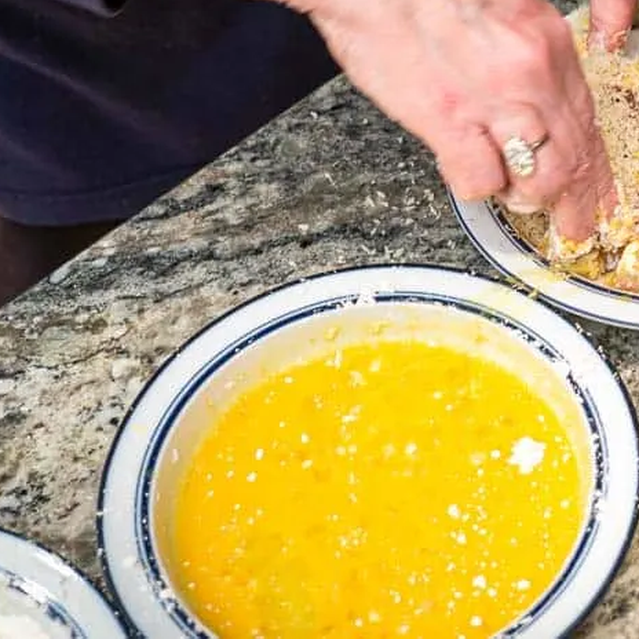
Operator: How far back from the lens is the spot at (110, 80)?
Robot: 1030 mm
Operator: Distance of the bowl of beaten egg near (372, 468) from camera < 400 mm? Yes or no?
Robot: no
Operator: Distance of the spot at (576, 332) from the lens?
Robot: 846 mm
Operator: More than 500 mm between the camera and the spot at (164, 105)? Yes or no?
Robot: yes
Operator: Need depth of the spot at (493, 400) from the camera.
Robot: 848 mm
